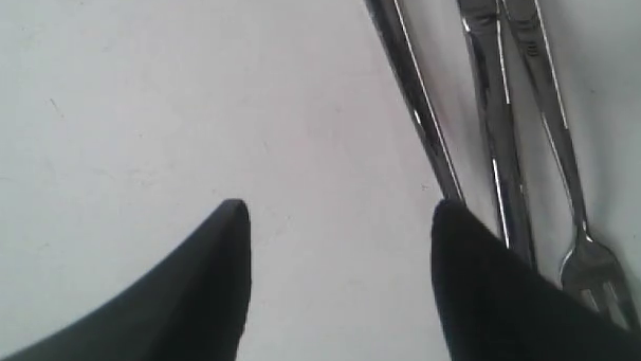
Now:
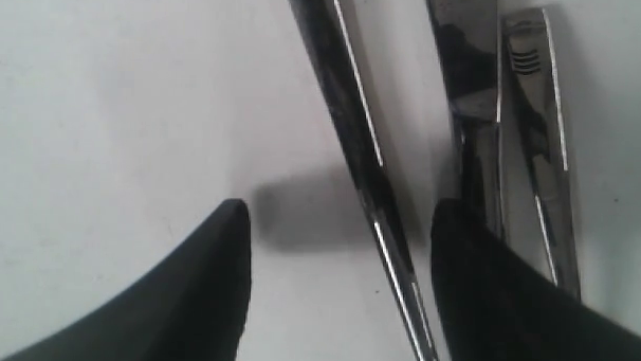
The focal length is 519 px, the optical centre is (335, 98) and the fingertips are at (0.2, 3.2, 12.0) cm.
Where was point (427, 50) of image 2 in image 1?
out of view
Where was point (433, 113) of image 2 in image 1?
[451, 35]
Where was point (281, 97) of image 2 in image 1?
[343, 28]
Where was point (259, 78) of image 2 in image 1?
[327, 16]
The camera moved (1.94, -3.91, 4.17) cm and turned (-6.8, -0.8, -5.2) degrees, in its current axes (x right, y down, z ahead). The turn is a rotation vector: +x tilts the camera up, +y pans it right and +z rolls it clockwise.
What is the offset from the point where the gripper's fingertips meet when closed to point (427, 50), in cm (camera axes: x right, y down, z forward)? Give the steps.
Match in image 1: out of view, so can't triangulate
Estimated depth ≈ 11.1 cm
Right of the camera = (x − centre x) × depth / focal length = (427 − 335) × 11.1 / 519 = 2.0 cm
Down from the camera = (y − centre y) × depth / focal length = (50 − 98) × 11.1 / 519 = -1.0 cm
From the fingertips = (right, down, depth) − fingertips = (2.0, -1.0, 11.1) − (0.2, 3.2, 12.0) = (1.8, -4.2, -0.9) cm
Between the fingers? no
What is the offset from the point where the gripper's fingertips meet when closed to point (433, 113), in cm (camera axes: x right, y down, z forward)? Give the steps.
Match in image 1: (451, 35)
Lens distortion: small
Corrected for the turn = (451, 35) rotated by (6.8, 0.8, 5.2) degrees = (469, -17)
Disparity in y = -17 − 113 = -130 px
Pixels from centre = -17 − 98 = -115 px
Depth = (focal length × move down − pixels from centre × move ahead) / disparity = (519 × (-3.91) − (-115) × 4.17) / (-130) = (-2029.29 − (-479.55)) / (-130) = -1549.74 / (-130) = 11.9 cm
Right of the camera = (x − centre x) × depth / focal length = (433 − 335) × 11.9 / 519 = 2.2 cm
Down from the camera = (y − centre y) × depth / focal length = (113 − 98) × 11.9 / 519 = 0.3 cm
From the fingertips = (right, down, depth) − fingertips = (2.2, 0.3, 11.9) − (0.2, 3.2, 12.0) = (2.0, -2.9, -0.1) cm
Between the fingers? no
